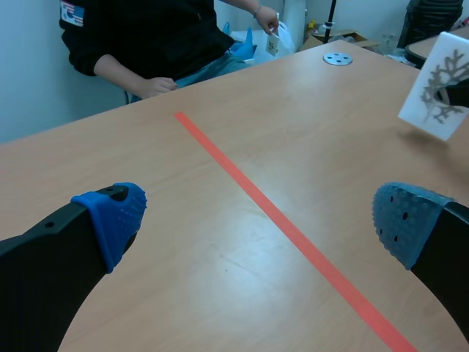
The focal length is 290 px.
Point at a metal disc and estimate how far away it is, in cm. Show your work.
Position in the image: (338, 59)
Edge pixels: (323, 59), (352, 59)
Size in the image = 352 - 323 = 29 px
True size ≈ 7.7 cm
Distance = focal length × true size / size in the image = 290 × 7.7 / 29 = 77.0 cm
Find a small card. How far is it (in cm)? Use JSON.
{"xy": [445, 67], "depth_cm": 43.3}
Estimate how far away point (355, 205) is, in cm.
41.8
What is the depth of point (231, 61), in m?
1.115
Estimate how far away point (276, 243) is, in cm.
37.7
